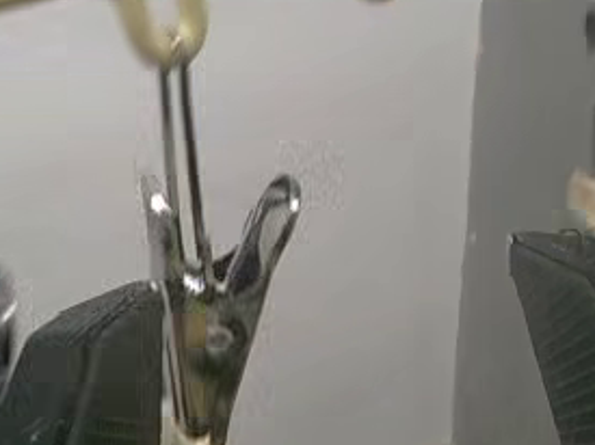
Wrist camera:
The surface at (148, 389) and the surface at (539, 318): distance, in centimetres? 4.6 cm.
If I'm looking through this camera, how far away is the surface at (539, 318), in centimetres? 10.0 cm.
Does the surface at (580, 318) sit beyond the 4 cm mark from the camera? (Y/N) Y.
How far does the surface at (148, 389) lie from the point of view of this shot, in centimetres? 9.6 cm.
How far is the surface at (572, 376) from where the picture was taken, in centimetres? 8.9 cm.
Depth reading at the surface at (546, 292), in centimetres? 9.7 cm.
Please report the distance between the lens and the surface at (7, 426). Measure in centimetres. 7.4 cm.
